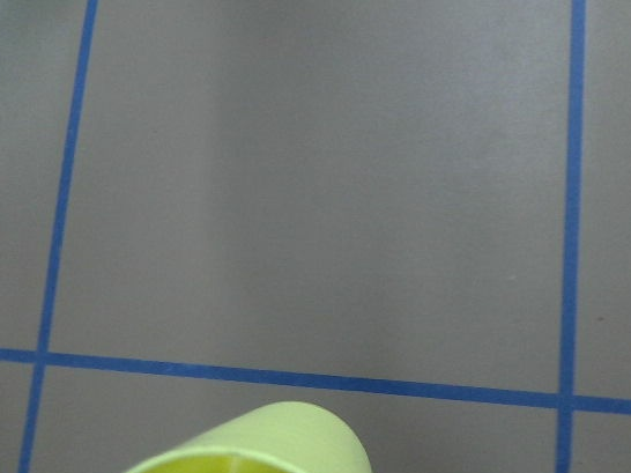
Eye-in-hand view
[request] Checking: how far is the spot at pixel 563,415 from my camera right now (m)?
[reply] 0.357 m.
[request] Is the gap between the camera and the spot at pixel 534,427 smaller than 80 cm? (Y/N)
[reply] Y.
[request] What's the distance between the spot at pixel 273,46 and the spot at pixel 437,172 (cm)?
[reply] 16.9 cm.
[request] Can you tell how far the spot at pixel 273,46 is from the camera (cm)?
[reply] 43.8 cm.
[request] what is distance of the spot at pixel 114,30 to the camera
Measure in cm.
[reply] 46.4 cm.
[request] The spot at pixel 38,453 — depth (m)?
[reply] 0.412 m.
